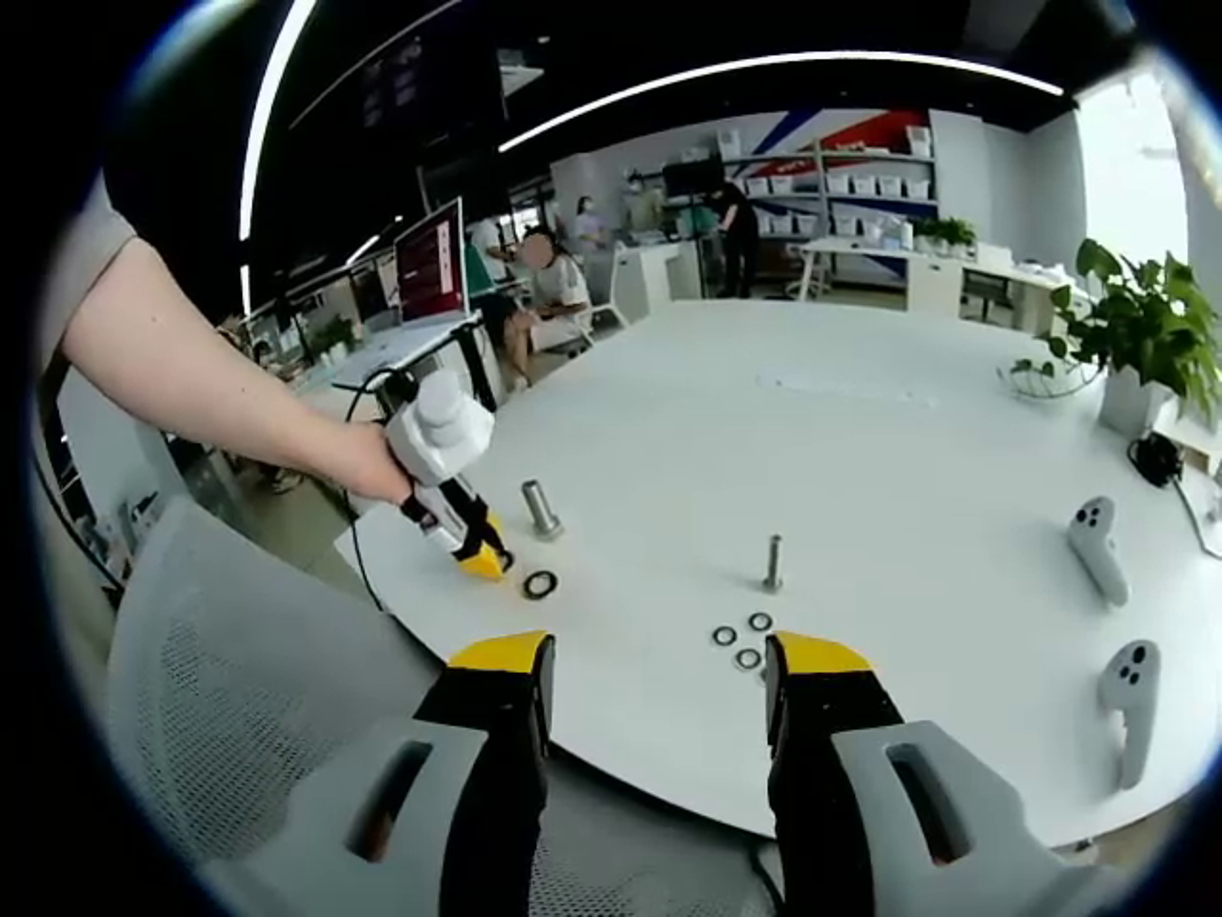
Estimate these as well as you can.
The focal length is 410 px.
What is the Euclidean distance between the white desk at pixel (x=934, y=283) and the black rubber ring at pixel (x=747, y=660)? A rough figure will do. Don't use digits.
three hundred one centimetres

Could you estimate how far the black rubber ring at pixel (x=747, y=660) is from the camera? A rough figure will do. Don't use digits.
twenty-six centimetres

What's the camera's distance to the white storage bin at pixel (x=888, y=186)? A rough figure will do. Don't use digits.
three hundred sixty centimetres

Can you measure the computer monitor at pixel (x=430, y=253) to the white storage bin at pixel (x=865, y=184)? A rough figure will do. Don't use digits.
five hundred fifty-six centimetres

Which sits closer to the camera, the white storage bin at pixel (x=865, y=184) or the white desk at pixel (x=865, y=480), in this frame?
the white desk

